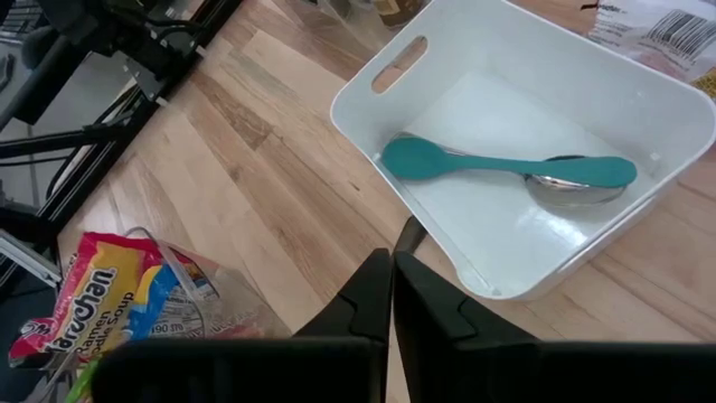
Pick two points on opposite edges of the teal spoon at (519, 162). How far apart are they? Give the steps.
Actual span ≈ 17.7 cm
Edge pixels: (382, 157), (634, 167)
Apparent span = sqrt((634 - 382)^2 + (167 - 157)^2) = 252 px
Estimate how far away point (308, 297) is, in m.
0.326
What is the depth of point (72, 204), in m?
0.629
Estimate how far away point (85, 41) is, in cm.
51.6
